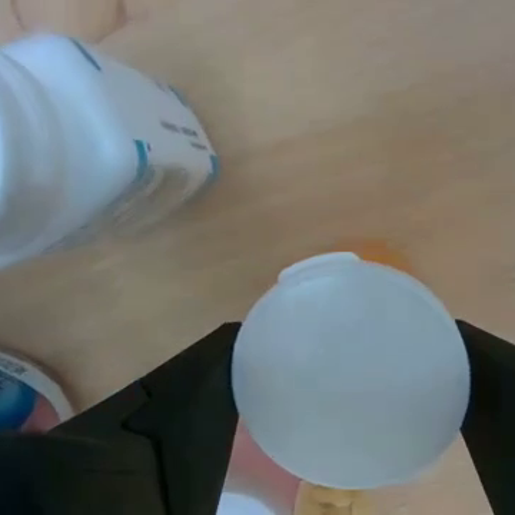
How far does the white-capped orange bottle at x=348, y=364 sit from the gripper fingertips?

Approximately 2.8 centimeters

